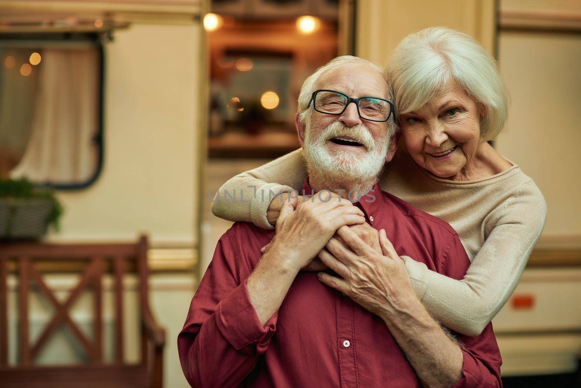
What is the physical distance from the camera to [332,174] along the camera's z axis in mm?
1423

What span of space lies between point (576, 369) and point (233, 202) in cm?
336

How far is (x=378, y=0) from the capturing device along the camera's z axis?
3441 mm

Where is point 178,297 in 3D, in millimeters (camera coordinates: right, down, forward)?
(-696, 642, 3320)

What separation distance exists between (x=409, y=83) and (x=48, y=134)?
2.55 metres

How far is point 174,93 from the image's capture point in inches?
128

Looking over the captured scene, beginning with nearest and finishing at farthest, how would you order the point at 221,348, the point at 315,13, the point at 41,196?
the point at 221,348 < the point at 41,196 < the point at 315,13

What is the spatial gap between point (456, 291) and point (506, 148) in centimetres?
263

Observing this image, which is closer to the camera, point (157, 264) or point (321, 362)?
point (321, 362)

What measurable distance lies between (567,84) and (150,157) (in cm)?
281

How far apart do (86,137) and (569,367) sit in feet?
11.8

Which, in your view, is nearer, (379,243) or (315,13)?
(379,243)

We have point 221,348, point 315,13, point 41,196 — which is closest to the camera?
point 221,348

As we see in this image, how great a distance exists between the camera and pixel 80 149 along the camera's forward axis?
324 centimetres

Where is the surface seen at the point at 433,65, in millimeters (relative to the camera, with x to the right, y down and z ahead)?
(367, -327, 1367)

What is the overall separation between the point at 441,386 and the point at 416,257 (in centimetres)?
33

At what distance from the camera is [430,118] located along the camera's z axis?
1416 millimetres

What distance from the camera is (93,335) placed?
10.5 ft

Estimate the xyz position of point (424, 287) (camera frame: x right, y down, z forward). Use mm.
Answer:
(323, 227, 1290)

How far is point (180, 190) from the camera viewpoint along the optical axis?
3.33 m

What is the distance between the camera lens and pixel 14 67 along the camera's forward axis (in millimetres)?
3143

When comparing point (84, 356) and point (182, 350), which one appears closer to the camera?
point (182, 350)

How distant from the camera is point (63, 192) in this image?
3.22 meters
